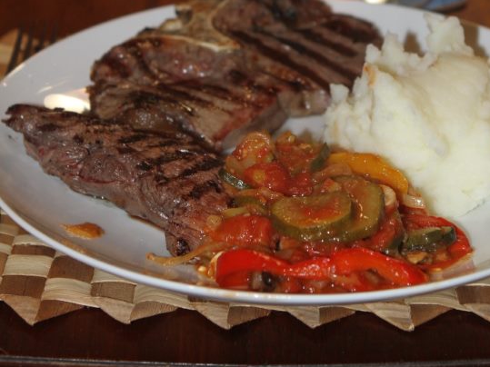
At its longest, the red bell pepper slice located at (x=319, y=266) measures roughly 7.5 centimeters.
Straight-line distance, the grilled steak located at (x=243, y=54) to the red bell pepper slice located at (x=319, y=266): 15.3 centimeters.
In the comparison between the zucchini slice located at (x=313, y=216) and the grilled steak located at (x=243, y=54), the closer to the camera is the zucchini slice.
